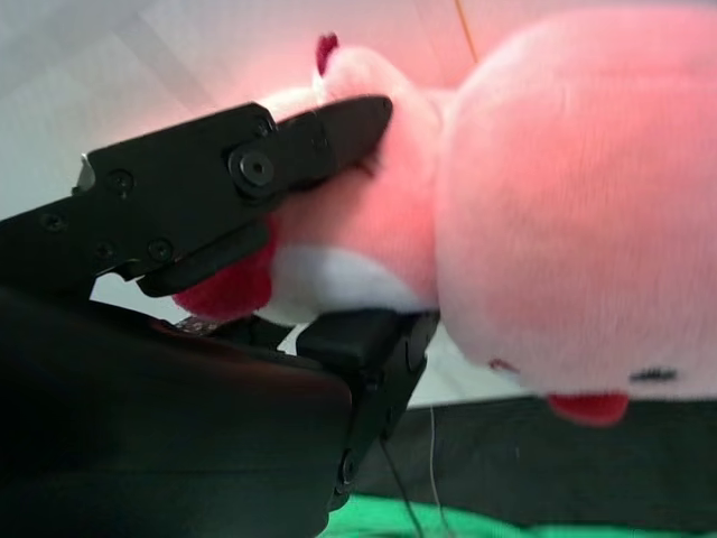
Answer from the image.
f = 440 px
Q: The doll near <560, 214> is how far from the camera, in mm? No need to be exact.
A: 81 mm
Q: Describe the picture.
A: A black robotic gripper holds a pink and white plush toy with red parts, with a pale surface behind it and black and green areas below.
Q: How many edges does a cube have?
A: A cube has 12 edges.
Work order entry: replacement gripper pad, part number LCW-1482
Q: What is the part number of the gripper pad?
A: The part number is LCW-1482.
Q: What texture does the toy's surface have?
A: It looks soft and fuzzy, like short plush fabric.
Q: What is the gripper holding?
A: A pink plush toy
